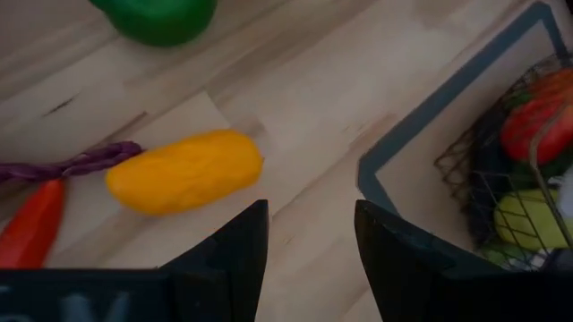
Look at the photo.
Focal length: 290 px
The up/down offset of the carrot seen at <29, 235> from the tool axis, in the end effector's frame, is 2.5 inches down.
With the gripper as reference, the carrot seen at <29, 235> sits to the left.
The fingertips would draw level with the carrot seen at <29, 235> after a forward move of 3.0 inches.
